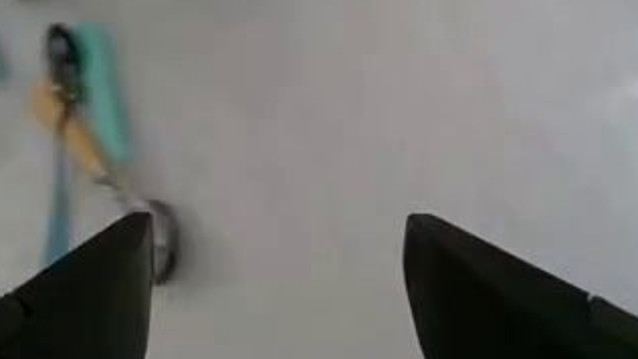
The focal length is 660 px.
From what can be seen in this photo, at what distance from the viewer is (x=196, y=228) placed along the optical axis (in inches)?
14.89

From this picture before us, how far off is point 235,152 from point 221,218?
39 millimetres

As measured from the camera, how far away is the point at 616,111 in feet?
1.005

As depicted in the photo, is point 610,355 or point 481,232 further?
point 481,232

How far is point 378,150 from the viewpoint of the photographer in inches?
13.57

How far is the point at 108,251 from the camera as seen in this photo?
0.086 meters

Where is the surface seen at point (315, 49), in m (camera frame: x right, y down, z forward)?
(-0.003, -0.074, 0.368)

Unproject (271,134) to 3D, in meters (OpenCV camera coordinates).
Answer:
(-0.028, -0.026, 0.370)

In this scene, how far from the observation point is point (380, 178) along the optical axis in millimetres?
342

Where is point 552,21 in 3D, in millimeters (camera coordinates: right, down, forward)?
(108, -75, 323)

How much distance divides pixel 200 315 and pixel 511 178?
0.179 m

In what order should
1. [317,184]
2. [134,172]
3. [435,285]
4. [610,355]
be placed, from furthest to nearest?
[134,172] > [317,184] > [435,285] > [610,355]

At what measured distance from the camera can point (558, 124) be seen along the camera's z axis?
31.5cm

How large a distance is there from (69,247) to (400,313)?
0.717ft

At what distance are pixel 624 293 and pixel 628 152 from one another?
6.0 cm

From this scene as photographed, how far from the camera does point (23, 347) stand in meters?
0.061

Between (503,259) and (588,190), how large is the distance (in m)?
0.232

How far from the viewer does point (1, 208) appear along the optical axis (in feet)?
1.451

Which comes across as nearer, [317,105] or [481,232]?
[481,232]

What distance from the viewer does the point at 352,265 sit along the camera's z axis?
1.114 ft

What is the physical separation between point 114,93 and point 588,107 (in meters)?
0.274

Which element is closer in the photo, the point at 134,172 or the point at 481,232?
the point at 481,232

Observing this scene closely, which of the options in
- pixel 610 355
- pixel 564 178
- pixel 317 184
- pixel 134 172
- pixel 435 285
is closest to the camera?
pixel 610 355
